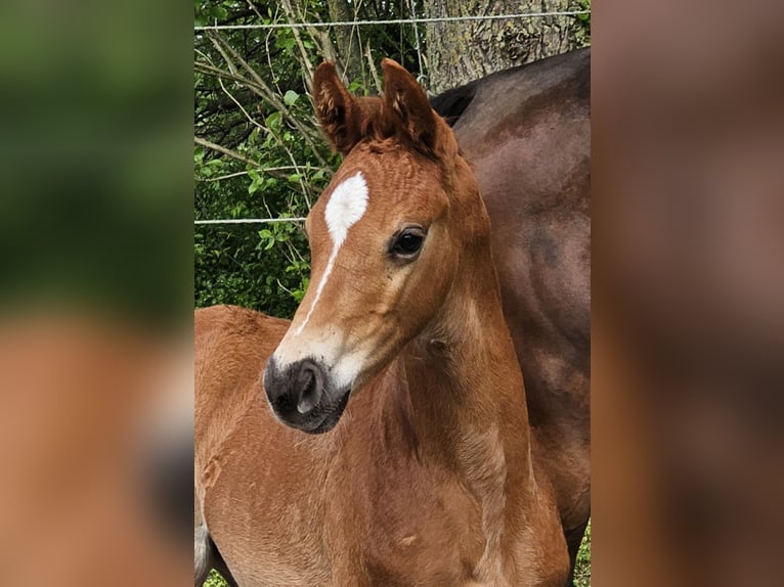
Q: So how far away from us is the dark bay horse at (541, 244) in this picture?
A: Approximately 2.21 metres
